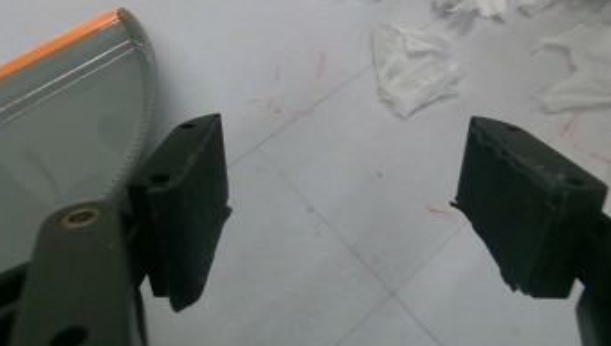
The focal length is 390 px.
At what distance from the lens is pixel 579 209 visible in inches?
2.88

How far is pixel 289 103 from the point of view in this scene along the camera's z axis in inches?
8.03

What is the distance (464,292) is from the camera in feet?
0.498

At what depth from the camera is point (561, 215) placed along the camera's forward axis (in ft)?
0.242

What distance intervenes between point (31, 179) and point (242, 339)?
13.2 cm

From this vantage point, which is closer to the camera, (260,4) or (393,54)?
(393,54)

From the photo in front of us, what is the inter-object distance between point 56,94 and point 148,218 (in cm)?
18.2

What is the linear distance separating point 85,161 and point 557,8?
0.267 m

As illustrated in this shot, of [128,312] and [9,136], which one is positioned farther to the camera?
[9,136]

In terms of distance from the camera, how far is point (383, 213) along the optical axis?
171 millimetres

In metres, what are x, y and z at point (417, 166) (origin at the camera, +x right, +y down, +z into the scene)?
(0.052, -0.003, 0.180)

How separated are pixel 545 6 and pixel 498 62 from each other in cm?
5.2

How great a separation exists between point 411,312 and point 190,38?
7.51 inches

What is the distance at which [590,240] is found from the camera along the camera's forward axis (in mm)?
73

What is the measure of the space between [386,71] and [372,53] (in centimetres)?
1.6

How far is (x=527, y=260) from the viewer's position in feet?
0.269

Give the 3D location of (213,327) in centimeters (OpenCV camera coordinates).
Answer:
(-3.6, 6.1, 15.5)

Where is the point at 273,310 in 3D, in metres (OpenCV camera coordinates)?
(-0.013, 0.055, 0.156)

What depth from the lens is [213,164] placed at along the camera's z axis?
101mm

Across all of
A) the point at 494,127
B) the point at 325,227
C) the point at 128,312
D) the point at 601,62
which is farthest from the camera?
the point at 601,62

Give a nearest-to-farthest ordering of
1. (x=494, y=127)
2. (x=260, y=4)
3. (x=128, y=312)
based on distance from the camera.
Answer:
(x=128, y=312)
(x=494, y=127)
(x=260, y=4)

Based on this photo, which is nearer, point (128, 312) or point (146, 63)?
point (128, 312)

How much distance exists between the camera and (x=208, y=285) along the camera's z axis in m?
0.163
